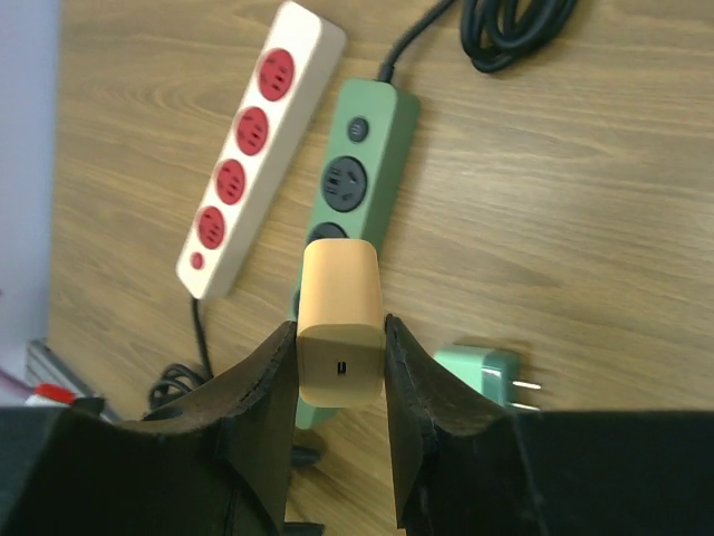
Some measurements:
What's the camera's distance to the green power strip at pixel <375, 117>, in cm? 26.8 centimeters
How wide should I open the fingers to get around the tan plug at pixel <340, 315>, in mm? 25 millimeters
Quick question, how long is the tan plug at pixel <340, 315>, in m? 0.056 meters
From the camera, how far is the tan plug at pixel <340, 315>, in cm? 12.9 centimeters
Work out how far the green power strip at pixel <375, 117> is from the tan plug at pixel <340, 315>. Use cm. 17.6 centimeters
